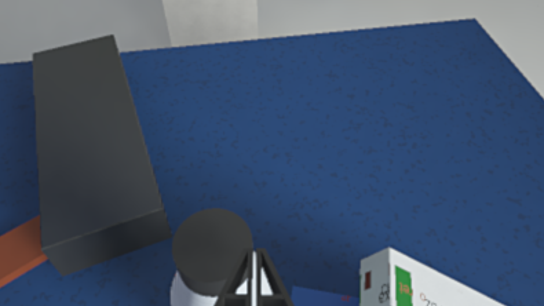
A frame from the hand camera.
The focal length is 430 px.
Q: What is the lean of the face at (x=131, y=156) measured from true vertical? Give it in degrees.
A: about 90 deg
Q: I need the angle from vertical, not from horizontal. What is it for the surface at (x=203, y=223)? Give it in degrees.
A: about 90 deg
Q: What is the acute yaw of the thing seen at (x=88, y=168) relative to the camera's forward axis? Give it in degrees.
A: about 23 deg
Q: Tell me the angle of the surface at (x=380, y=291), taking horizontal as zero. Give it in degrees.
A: about 58 deg
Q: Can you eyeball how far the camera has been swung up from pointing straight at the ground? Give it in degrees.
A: about 40 deg
